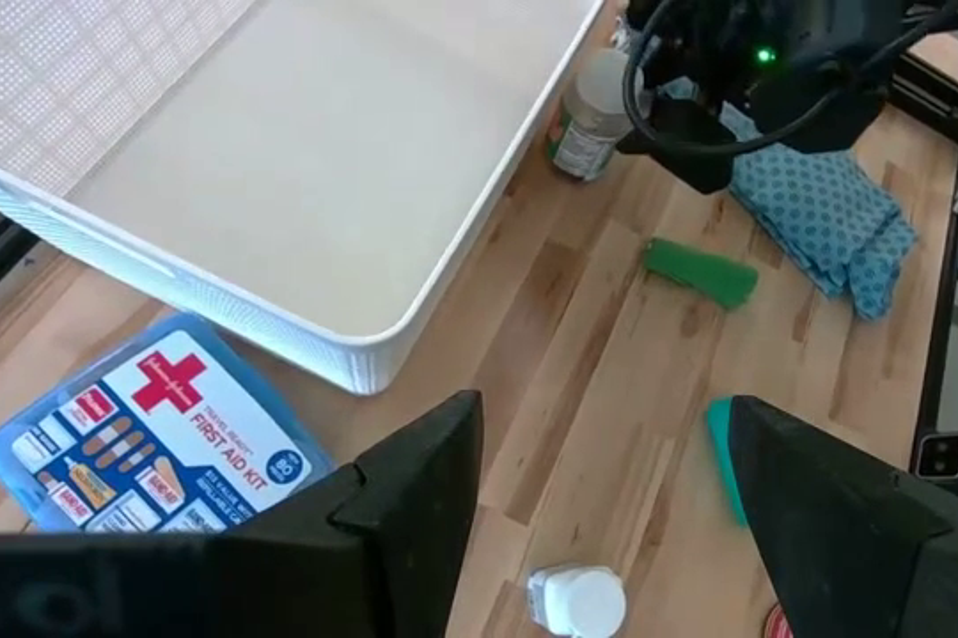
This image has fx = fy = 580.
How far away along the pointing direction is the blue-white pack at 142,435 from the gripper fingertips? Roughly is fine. 20 centimetres.
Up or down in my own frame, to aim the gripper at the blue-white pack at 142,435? Down.
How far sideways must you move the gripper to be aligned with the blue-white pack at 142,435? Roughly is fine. 26 centimetres to the left.
